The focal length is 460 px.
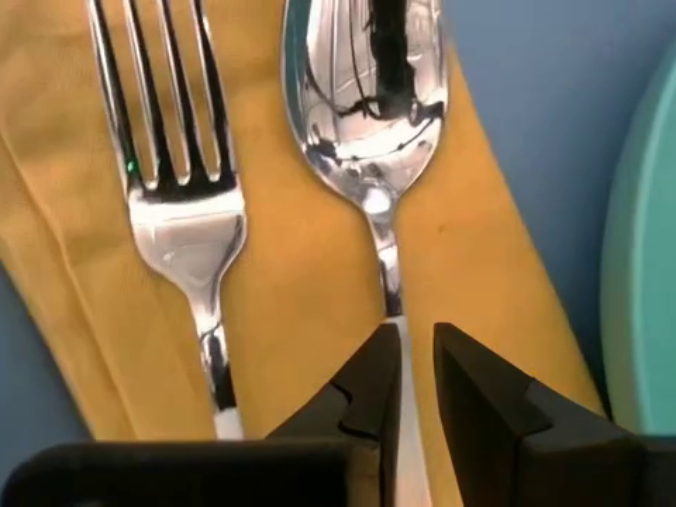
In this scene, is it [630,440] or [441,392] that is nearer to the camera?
[630,440]

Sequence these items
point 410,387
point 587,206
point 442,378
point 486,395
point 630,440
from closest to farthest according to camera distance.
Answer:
point 630,440
point 486,395
point 442,378
point 410,387
point 587,206

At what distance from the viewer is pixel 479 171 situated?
12.4 cm

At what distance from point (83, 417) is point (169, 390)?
1.9cm

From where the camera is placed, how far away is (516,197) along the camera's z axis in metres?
0.132

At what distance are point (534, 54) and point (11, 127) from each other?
138mm

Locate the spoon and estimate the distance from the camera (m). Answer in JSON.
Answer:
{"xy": [369, 97], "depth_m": 0.113}

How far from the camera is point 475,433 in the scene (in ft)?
0.243

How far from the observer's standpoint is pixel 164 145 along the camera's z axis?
0.108m

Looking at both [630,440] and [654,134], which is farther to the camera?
[654,134]

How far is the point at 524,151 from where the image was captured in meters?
0.133

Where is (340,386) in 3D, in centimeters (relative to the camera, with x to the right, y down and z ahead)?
(0.0, 2.1, 7.4)

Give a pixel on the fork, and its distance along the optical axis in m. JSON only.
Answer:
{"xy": [176, 183], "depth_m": 0.108}

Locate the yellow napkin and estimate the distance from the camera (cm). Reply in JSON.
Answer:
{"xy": [296, 282], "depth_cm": 11.5}

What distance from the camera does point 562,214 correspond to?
134 millimetres

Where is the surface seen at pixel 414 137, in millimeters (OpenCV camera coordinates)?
(20, -30, 115)

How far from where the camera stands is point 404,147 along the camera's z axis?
0.115 m

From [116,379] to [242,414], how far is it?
29 millimetres

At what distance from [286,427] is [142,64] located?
3.49 inches

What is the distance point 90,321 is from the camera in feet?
0.339
